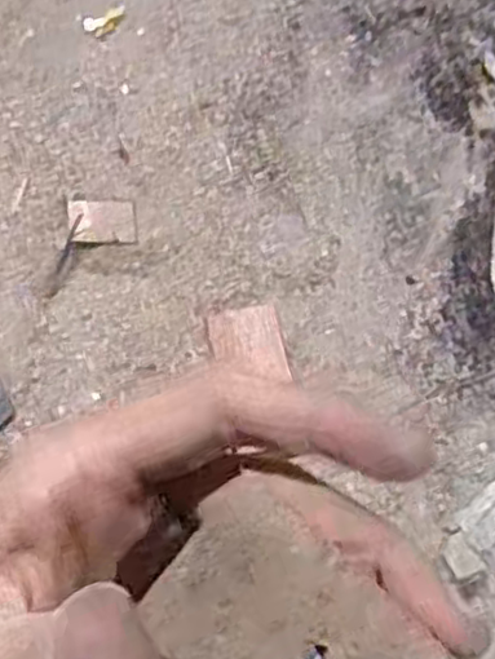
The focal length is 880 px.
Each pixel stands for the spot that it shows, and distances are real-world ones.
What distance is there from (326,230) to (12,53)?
0.217 m

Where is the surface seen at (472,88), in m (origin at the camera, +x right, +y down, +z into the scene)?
(0.135, -0.145, 0.531)

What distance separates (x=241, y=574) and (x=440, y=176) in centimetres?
38.9

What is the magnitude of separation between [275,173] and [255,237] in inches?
1.65

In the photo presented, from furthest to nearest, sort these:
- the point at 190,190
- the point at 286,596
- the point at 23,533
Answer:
the point at 190,190
the point at 23,533
the point at 286,596

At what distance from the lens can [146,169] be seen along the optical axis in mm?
494

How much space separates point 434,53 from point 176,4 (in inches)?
6.38

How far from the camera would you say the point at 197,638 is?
0.161m

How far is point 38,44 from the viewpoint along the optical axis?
0.519m

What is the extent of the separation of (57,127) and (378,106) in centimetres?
19.0

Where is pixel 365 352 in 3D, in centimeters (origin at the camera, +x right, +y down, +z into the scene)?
(6.2, 1.2, 47.4)

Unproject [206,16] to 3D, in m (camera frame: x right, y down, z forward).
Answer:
(-0.026, -0.194, 0.538)

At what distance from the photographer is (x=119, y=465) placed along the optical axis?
20.0 cm

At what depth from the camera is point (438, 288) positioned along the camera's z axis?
486 millimetres

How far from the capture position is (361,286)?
486 mm

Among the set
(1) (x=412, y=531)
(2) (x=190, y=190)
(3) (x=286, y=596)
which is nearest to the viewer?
(3) (x=286, y=596)

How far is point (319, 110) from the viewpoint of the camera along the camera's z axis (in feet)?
1.706

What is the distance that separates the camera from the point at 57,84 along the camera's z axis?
51.2cm

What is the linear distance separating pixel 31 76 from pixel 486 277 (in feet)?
0.941

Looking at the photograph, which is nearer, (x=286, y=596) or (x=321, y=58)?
(x=286, y=596)

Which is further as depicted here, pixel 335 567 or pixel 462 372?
pixel 462 372

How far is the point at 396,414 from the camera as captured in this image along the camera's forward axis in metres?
0.463

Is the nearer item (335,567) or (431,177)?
(335,567)
